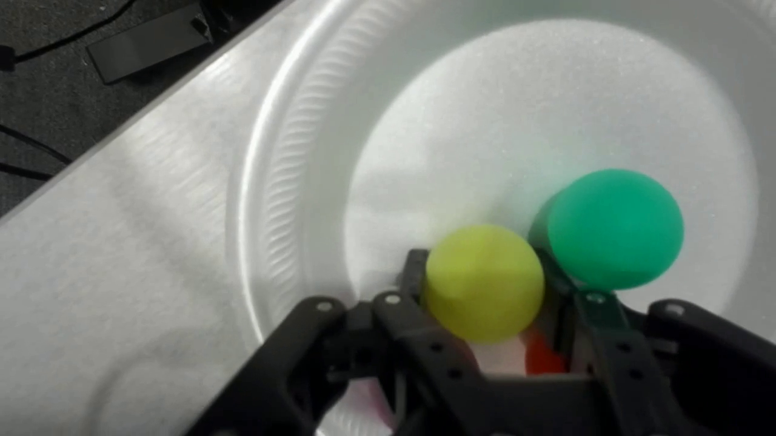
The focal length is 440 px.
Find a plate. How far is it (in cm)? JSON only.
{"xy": [521, 115], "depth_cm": 16.0}
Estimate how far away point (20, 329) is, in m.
0.171
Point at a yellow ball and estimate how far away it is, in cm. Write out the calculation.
Pixel: (485, 284)
Endpoints: (426, 276), (544, 292)
Span in the image = √((544 − 426)² + (292 − 276)²) = 119 px
Real span ≈ 3.9 cm
Depth = focal length × real span ÷ span in the image = 440 × 3.9 ÷ 119 = 14.4 cm
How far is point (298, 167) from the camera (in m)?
0.147
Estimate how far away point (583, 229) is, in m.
0.141
